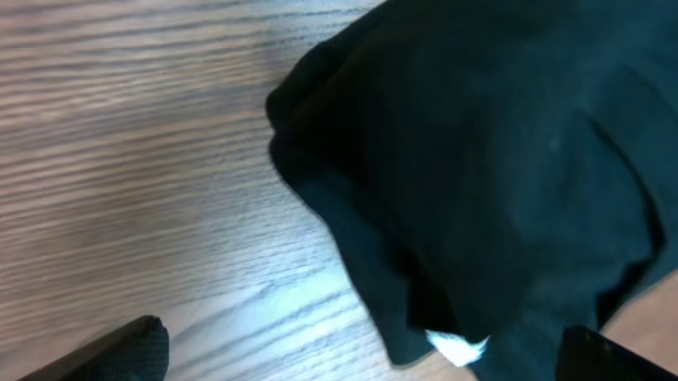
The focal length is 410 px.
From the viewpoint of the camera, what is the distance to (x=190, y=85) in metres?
0.160

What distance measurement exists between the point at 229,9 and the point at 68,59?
2.33 inches

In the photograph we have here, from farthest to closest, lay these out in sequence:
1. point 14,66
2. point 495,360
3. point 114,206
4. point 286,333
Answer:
1. point 495,360
2. point 286,333
3. point 114,206
4. point 14,66

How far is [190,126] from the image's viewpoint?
165mm

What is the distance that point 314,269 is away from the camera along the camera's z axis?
0.194 m

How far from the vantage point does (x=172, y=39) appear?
0.505ft

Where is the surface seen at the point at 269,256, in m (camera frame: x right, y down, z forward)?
(-0.031, 0.030, 0.188)

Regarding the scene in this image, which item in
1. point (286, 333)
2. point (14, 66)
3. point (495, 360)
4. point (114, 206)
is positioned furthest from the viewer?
point (495, 360)

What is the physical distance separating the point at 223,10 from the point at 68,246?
0.369ft

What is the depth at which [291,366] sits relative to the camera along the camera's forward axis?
0.685 feet

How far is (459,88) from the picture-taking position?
0.172m

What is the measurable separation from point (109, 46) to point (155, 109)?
26mm

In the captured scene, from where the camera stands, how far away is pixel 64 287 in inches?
6.95

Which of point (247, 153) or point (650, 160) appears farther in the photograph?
point (650, 160)

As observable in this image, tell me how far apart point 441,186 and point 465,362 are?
0.114 meters

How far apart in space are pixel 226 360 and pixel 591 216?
0.201 meters

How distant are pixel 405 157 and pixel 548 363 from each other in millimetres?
160

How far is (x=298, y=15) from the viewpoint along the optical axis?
6.23 inches

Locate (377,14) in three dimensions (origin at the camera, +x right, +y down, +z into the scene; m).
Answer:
(0.016, -0.070, 0.163)

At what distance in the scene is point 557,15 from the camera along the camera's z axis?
6.90 inches

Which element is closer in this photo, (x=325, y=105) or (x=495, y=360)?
(x=325, y=105)

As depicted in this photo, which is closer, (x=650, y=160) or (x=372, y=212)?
(x=372, y=212)

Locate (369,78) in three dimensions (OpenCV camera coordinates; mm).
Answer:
(13, -45, 165)
